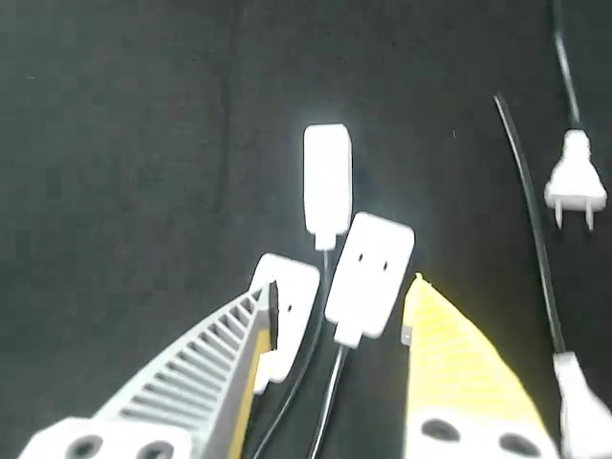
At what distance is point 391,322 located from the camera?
205mm

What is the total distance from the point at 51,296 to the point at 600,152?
28.3 centimetres

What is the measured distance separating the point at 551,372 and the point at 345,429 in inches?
3.78

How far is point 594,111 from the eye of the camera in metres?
0.223

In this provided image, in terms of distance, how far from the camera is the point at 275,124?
0.759 ft

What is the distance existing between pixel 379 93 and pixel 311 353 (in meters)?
0.138

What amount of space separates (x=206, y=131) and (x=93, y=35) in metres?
0.091

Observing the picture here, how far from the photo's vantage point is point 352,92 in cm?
23.3

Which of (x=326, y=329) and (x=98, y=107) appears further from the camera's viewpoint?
(x=98, y=107)

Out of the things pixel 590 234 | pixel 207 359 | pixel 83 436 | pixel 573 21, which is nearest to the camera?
pixel 83 436

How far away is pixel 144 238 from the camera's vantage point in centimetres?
22.1

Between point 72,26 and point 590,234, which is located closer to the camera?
point 590,234

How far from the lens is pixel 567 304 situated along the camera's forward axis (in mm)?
203

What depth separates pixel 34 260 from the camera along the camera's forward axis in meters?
0.221

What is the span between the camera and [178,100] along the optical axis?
23.8cm

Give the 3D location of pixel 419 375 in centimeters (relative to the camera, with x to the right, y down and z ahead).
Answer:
(2.6, 3.2, 9.1)

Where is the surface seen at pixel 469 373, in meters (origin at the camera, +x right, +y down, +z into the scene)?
(0.035, 0.031, 0.089)

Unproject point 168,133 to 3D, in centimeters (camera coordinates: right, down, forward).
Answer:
(-6.8, -4.8, 23.3)

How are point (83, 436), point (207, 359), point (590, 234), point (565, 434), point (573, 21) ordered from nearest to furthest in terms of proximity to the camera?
point (83, 436) → point (207, 359) → point (565, 434) → point (590, 234) → point (573, 21)

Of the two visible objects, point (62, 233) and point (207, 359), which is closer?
point (207, 359)

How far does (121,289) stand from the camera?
0.707 feet

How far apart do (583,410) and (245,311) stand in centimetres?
16.4

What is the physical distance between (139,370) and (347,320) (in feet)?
0.333
